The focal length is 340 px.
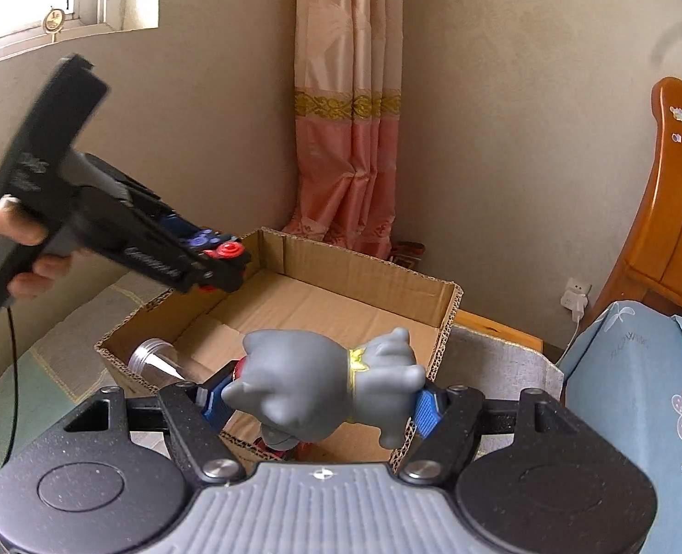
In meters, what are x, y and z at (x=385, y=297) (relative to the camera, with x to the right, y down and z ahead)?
(0.050, 0.023, 0.387)

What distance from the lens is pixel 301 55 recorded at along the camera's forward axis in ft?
2.029

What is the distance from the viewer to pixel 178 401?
0.081 metres

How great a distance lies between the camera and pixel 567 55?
607 mm

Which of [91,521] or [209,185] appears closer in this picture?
[91,521]

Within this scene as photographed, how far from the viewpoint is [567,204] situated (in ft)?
2.671

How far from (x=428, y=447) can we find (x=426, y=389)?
0.158 feet

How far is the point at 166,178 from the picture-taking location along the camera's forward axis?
51.4 cm

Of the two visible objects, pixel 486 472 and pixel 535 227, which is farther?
pixel 535 227

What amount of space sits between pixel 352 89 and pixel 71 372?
0.680 m

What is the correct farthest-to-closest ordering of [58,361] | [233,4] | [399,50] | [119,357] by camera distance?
[399,50] → [233,4] → [58,361] → [119,357]

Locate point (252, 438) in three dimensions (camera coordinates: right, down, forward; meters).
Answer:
(-0.070, 0.129, 0.245)

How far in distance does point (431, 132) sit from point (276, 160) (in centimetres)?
46.1

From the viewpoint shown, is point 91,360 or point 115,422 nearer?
point 115,422

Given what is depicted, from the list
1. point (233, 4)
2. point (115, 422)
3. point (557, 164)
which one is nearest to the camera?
point (115, 422)

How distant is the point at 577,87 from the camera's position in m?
0.639

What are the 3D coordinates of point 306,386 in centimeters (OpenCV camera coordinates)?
(-1.1, 3.4, 10.4)

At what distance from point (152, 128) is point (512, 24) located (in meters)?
0.891

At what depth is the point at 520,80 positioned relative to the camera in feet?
2.347

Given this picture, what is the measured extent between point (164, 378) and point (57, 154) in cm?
19.5

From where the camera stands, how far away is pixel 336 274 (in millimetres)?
400

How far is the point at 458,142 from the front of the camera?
894 millimetres

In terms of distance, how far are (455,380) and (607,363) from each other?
0.572 metres
